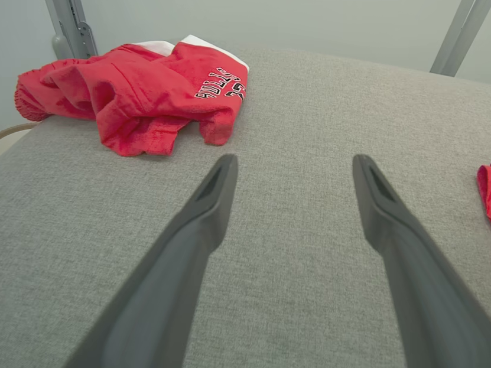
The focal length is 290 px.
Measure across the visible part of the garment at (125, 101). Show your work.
Actual size: about 24.1 cm
Edge pixels: (23, 116), (245, 85)
Size in pixels = sqrt((245 - 23)^2 + (116 - 85)^2) = 224 px
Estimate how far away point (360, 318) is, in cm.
17.8
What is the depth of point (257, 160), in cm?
25.6
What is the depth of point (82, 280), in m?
0.17
